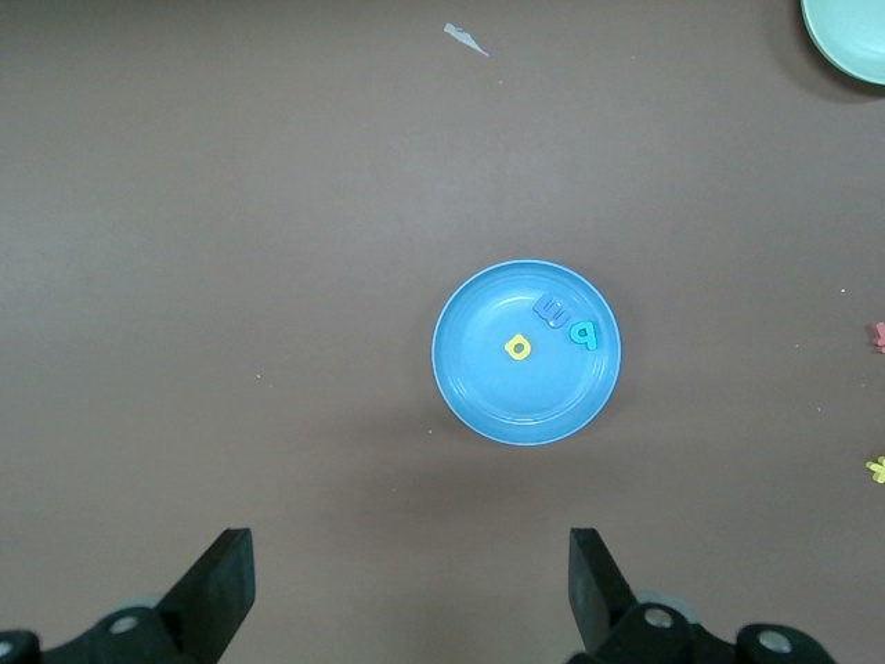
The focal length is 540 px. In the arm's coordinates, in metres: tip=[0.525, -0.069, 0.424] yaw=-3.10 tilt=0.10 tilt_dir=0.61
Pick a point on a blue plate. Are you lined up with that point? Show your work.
Blue plate: pixel (498, 401)
Going straight down, the gripper lands at: (469, 340)
Gap right in the image: about 0.031 m
Gap up in the image: about -0.068 m
Image right, in the arm's axes = (cos(yaw), sin(yaw)) = (cos(-3.10), sin(-3.10)) = (-0.999, -0.042)
Image up, in the arm's axes = (-sin(yaw), cos(yaw)) = (0.042, -0.999)
Move = gap right * image right + gap up * image up = 0.031 * (-0.999, -0.042) + (-0.068) * (0.042, -0.999) = (-0.034, 0.067) m
Goal = tip + move = (0.525, -0.069) + (-0.034, 0.067) = (0.491, -0.002) m
Distance to move = sqrt((-0.034)^2 + 0.067^2) = 0.075 m
Lined up (within 0.02 m)? 0.075 >= 0.02, so no
